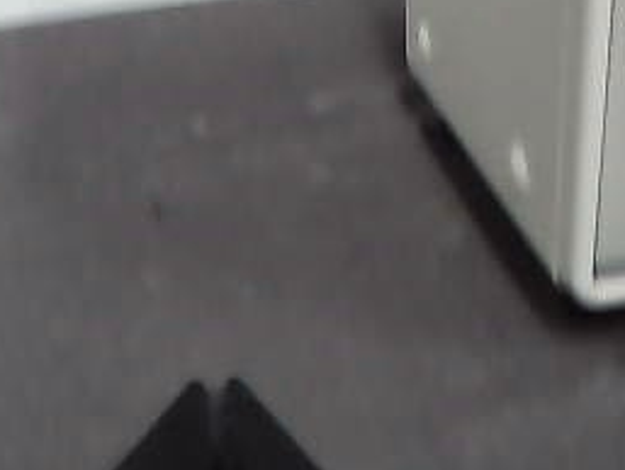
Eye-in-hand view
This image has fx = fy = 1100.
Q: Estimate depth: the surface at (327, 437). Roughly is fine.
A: About 14in.
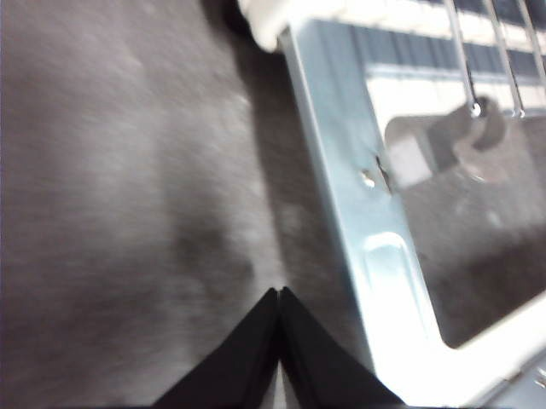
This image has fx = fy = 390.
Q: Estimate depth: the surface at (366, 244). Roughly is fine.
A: About 5in.
